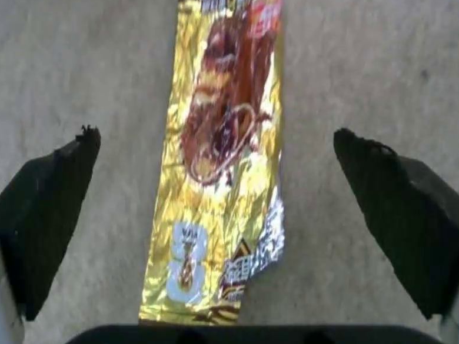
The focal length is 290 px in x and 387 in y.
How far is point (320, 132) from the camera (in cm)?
16.1
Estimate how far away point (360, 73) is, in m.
0.162
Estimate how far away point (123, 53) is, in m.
0.205
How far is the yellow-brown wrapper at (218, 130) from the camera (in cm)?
16.4
